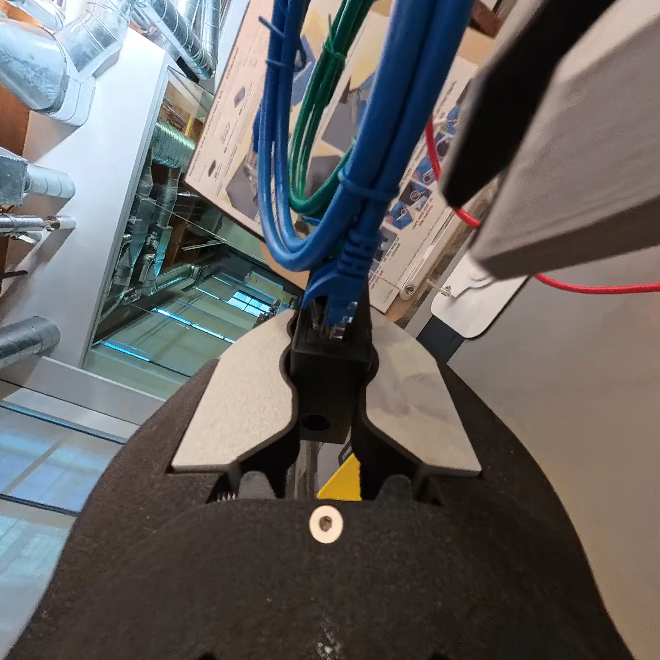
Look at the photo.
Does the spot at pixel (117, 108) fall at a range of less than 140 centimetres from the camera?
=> No
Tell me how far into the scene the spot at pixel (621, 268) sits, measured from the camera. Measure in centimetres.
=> 27.5 centimetres
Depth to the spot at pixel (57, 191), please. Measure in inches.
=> 84.3 inches
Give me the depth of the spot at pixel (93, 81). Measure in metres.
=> 2.016 metres
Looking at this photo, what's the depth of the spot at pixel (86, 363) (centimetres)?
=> 301.3 centimetres
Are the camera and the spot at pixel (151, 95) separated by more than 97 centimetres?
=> Yes
